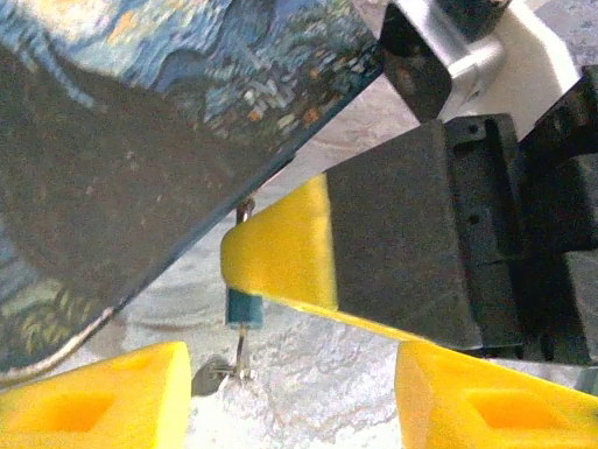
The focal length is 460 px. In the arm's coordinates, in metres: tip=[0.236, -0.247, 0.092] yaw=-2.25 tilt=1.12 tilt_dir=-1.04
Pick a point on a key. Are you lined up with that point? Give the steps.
Key: at (240, 356)
Where the gripper would land if it went straight down: (145, 406)
Error right in the image: about 0.033 m
Error up in the image: about 0.020 m
Image right, in the arm's axes = (cos(yaw), sin(yaw)) = (cos(-2.25), sin(-2.25)) = (-0.628, -0.778)
Image up, in the arm's axes = (-sin(yaw), cos(yaw)) = (0.778, -0.628)
Move = error right * image right + error up * image up = 0.033 * (-0.628, -0.778) + 0.020 * (0.778, -0.628) = (-0.005, -0.038) m
New position = tip + move = (0.236, -0.247) + (-0.005, -0.038) = (0.231, -0.285) m
Length of the move = sqrt((-0.005)^2 + (-0.038)^2) = 0.038 m
Lined up (within 0.02 m)? 0.038 >= 0.02, so no
